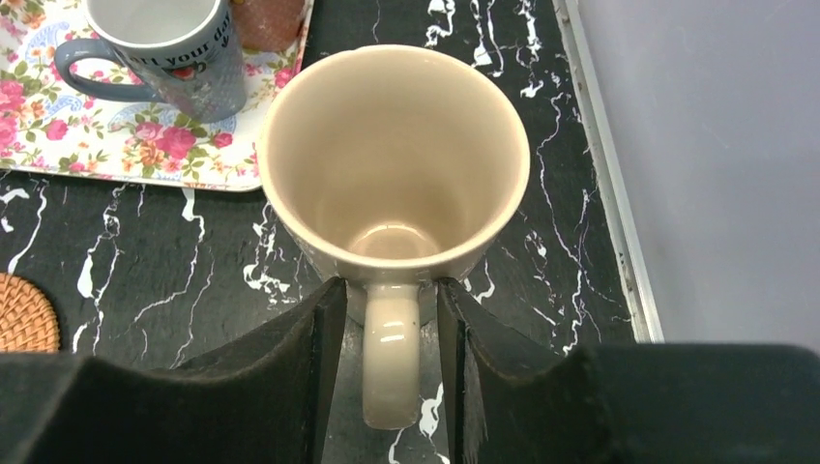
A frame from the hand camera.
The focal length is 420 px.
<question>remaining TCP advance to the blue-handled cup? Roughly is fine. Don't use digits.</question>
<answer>fifteen centimetres</answer>
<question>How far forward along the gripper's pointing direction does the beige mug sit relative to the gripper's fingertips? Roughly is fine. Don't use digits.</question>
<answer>six centimetres</answer>
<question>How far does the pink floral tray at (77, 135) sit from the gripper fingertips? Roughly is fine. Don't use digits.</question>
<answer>twenty-seven centimetres</answer>
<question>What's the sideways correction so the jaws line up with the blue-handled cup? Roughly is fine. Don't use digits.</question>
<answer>twelve centimetres to the left</answer>
